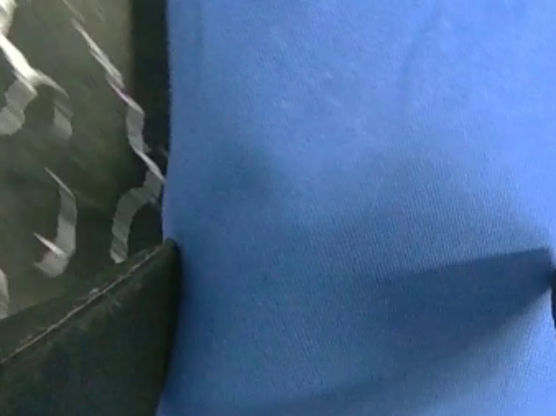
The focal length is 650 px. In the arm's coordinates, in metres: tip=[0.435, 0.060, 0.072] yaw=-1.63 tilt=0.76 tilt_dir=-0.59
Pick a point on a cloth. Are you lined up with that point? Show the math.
Cloth: at (504, 28)
Where the gripper would land, going straight down: (365, 266)
Offset right in the picture ≈ 0.026 m
Offset up in the picture ≈ 0.054 m
Picture right, in the arm's axes = (cos(yaw), sin(yaw)) = (cos(-1.63), sin(-1.63)) = (-0.059, -0.998)
Picture up, in the arm's axes = (-sin(yaw), cos(yaw)) = (0.998, -0.059)
Move = offset right * picture right + offset up * picture up = 0.026 * (-0.059, -0.998) + 0.054 * (0.998, -0.059) = (0.052, -0.029) m
New position = tip + move = (0.435, 0.060) + (0.052, -0.029) = (0.487, 0.031) m
Distance to move = sqrt(0.052^2 + (-0.029)^2) = 0.060 m
Lined up (within 0.02 m)? 0.060 >= 0.02, so no
